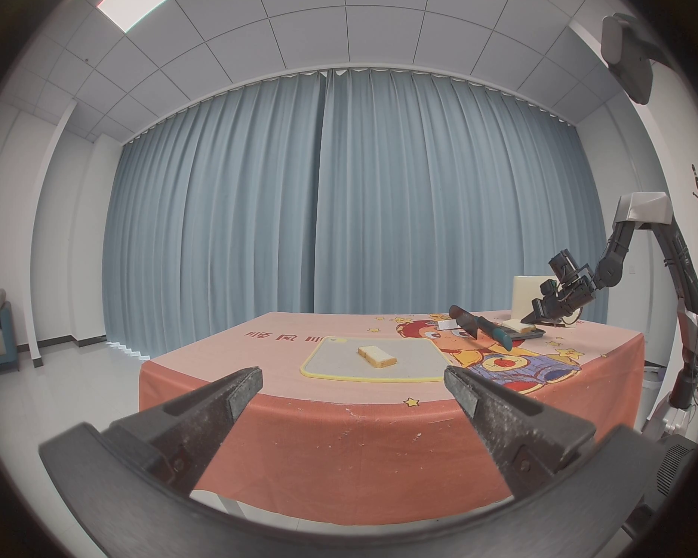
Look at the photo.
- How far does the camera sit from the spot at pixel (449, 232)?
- 127.4 cm
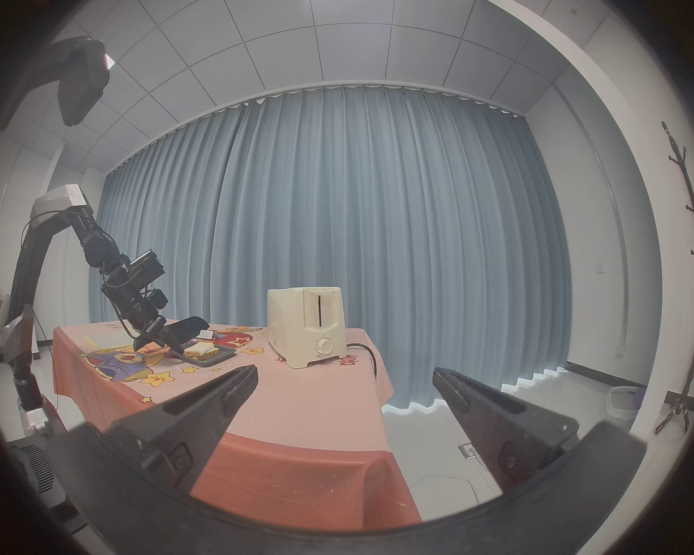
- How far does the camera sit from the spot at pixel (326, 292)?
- 39.0 cm
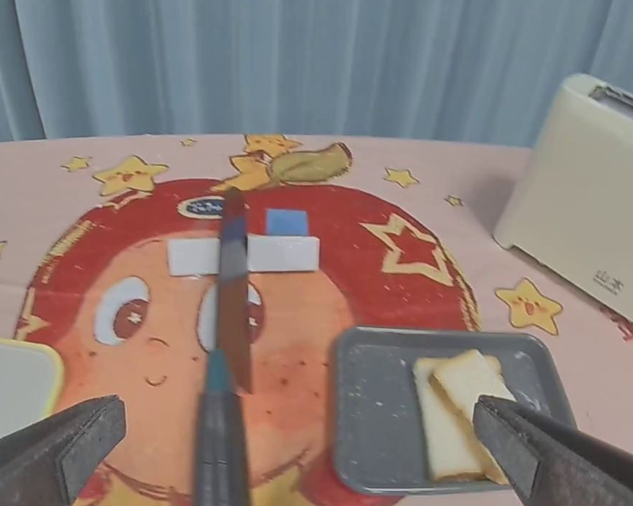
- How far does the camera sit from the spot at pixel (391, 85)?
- 97.6 cm
